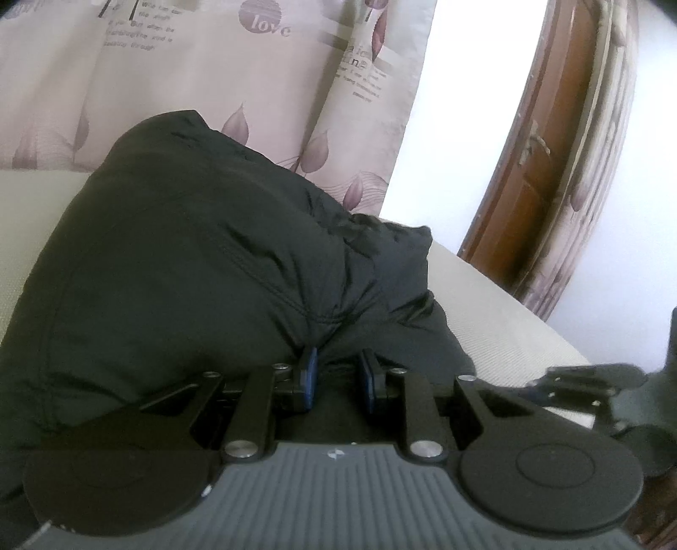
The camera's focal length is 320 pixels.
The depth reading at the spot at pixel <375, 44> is 18.1 inches.
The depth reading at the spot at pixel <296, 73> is 18.4 inches.
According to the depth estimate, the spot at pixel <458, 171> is 31.7 inches from the camera.
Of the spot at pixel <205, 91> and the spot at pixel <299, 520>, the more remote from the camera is the spot at pixel <205, 91>.
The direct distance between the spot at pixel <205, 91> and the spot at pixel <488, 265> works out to 41.5 inches.
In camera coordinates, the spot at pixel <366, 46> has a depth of 17.8 inches.
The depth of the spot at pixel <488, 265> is 42.7 inches.
